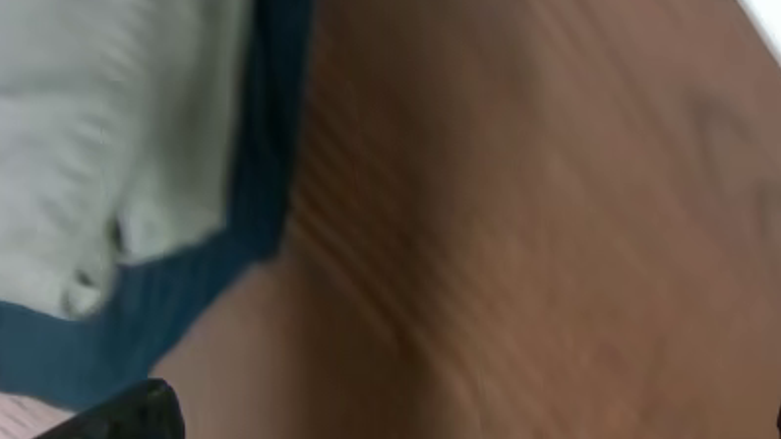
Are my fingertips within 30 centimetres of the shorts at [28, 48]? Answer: Yes
